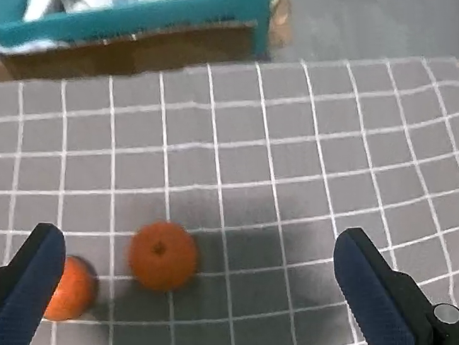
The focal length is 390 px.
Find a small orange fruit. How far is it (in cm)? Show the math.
Location: (162, 249)
Edge pixels: (145, 226), (181, 286)
Apparent size = sqrt((181 - 145)**2 + (286 - 226)**2) = 70 px
Actual size ~ 4.3 cm
Depth = focal length * actual size / apparent size = 390 * 4.3 / 70 = 24.0 cm
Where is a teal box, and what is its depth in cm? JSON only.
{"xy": [246, 4], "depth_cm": 44.2}
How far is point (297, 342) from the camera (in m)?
0.220
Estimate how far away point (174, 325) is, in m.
0.233
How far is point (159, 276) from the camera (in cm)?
22.1
